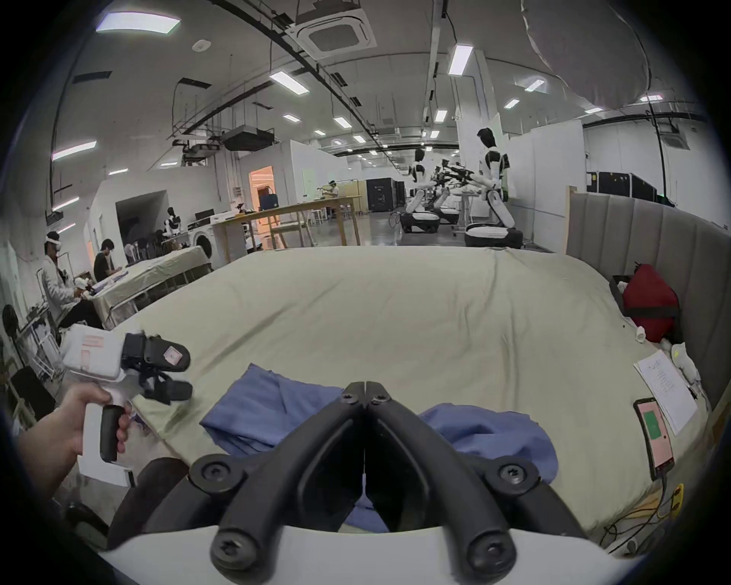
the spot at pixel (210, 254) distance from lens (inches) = 92.9
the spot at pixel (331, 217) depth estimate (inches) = 280.9
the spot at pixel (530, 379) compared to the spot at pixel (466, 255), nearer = spot at pixel (530, 379)
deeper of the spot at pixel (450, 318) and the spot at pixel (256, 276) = spot at pixel (256, 276)
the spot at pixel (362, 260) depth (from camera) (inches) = 35.8
